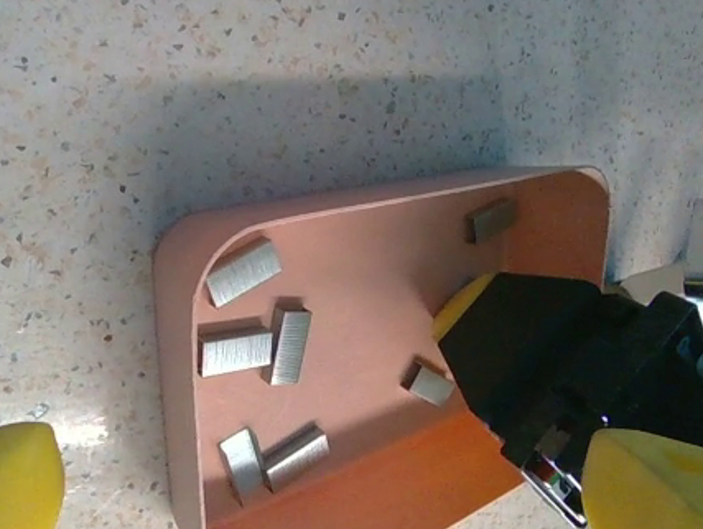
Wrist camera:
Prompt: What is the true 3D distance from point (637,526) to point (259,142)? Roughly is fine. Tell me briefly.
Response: 15 cm or so.

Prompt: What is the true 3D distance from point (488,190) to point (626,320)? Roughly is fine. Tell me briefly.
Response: 8 cm or so.

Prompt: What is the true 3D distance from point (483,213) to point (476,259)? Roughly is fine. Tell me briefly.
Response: 2 cm or so.

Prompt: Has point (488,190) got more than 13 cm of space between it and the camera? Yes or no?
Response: Yes.

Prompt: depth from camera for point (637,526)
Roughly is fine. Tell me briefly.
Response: Maybe 8 cm.

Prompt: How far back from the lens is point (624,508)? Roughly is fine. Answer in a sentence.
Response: It's about 9 cm away.

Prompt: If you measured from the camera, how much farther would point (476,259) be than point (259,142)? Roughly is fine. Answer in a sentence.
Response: Depth difference is 8 cm.

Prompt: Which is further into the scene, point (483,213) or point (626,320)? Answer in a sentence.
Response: It's point (483,213).

